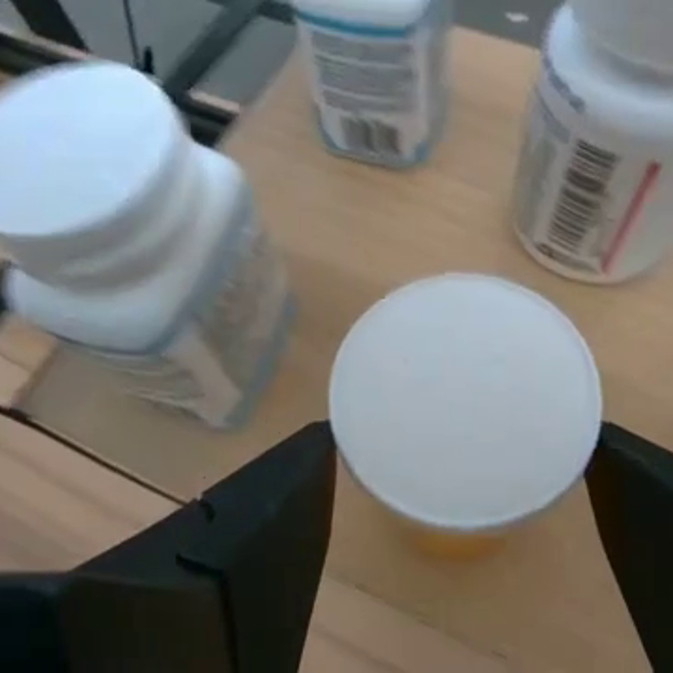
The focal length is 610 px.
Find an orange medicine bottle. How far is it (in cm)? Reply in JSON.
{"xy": [464, 391], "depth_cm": 9.7}
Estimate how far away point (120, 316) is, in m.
0.12
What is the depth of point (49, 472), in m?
0.32
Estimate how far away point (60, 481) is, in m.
0.31
